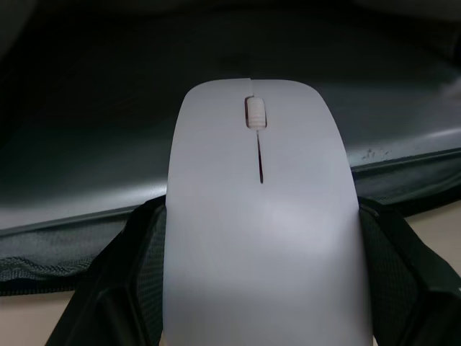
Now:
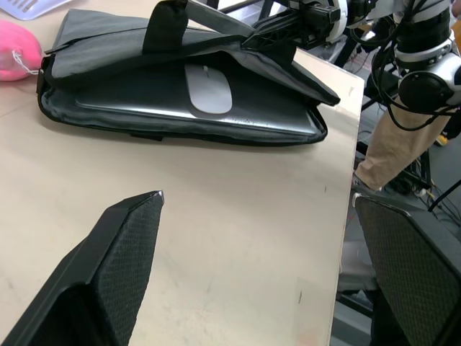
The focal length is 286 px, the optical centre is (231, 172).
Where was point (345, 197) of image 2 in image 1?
out of view
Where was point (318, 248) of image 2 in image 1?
out of view
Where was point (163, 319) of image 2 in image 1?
out of view
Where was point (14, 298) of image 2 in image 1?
out of view
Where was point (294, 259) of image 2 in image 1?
out of view
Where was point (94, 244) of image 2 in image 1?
on the gripper
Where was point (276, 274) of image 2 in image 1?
out of view
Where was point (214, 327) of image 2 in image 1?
out of view
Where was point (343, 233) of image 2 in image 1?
out of view
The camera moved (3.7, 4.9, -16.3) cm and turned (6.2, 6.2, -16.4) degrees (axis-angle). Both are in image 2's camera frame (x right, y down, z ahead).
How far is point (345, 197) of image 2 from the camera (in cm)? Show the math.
Match in image 1: out of view, so can't triangulate
Depth by eye ≈ 33.6 cm
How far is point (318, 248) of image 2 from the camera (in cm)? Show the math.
Match in image 1: out of view, so can't triangulate
Depth by eye ≈ 27.4 cm
